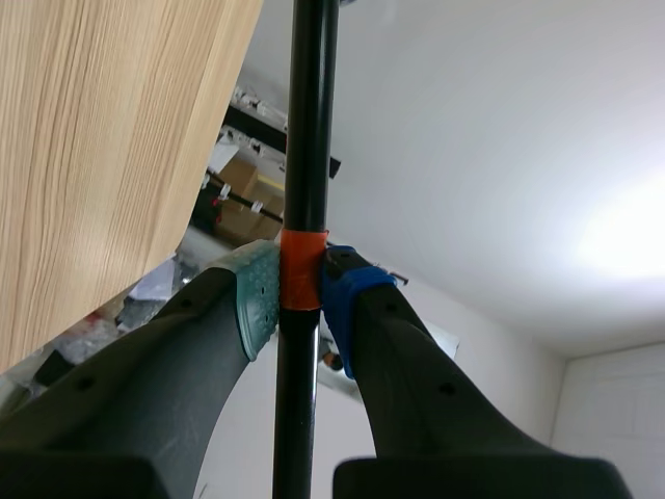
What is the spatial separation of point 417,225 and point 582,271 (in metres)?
0.802

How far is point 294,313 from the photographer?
0.120 metres

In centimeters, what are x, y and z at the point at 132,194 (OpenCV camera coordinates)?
(-17.2, -4.4, 33.7)

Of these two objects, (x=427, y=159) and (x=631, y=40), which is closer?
(x=631, y=40)

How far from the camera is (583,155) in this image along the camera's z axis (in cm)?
138.9

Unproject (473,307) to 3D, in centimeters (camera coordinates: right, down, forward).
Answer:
(86.0, 38.3, 259.8)

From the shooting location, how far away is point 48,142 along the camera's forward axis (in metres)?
0.224

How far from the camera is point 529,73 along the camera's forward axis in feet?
4.073

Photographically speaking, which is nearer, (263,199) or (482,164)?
(482,164)

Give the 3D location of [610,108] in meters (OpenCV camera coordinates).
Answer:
(0.829, -0.424, 1.224)

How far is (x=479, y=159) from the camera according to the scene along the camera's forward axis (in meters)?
1.596

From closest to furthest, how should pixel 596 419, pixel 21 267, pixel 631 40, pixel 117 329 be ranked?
1. pixel 21 267
2. pixel 631 40
3. pixel 117 329
4. pixel 596 419

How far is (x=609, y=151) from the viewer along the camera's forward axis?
1.334 m

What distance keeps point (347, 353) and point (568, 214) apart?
1.797 metres

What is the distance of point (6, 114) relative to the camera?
0.192 metres

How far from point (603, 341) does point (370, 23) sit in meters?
2.127

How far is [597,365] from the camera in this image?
2379mm

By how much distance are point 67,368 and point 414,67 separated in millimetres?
1885

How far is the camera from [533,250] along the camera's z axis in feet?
6.237

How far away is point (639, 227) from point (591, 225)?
0.158 m

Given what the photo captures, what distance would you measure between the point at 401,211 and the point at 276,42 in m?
0.983

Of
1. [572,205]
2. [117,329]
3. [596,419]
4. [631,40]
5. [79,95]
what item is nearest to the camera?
[79,95]

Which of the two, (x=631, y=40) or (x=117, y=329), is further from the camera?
(x=117, y=329)
